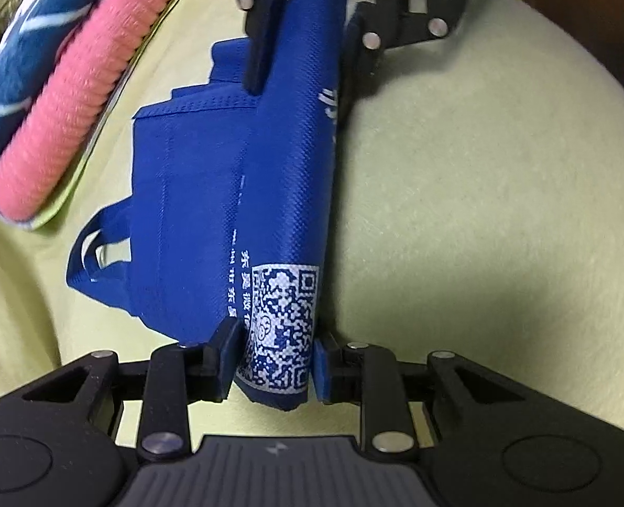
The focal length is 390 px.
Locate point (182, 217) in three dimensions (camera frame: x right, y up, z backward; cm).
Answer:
(-6.6, 1.9, -19.2)

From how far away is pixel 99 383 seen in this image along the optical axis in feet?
0.257

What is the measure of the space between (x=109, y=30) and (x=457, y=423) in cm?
46.9

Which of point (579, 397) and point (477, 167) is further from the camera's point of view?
point (477, 167)

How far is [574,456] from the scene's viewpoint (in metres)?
0.049

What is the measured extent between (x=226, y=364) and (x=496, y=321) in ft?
0.301

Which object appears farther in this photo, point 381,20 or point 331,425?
point 331,425

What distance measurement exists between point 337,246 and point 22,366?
0.437 metres

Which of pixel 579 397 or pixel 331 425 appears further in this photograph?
pixel 331 425

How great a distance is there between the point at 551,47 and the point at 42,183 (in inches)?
22.85

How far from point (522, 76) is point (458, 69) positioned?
0.096 feet

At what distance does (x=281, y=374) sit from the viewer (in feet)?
0.434

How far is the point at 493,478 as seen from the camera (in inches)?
1.90

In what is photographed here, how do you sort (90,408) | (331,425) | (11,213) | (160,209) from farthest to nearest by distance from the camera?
1. (11,213)
2. (160,209)
3. (331,425)
4. (90,408)

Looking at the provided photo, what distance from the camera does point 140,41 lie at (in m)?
0.381

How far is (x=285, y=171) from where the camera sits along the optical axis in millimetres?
143

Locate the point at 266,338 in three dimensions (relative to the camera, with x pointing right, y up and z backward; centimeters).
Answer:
(-1.6, -3.0, -13.5)

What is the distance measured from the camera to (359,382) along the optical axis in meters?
0.105

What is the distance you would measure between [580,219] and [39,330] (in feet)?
1.926

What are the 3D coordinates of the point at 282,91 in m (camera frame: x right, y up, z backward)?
(-0.012, 0.067, -0.153)

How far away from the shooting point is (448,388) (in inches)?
3.09

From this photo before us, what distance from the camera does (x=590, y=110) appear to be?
0.112 metres

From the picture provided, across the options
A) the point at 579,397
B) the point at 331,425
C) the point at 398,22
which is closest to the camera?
the point at 579,397
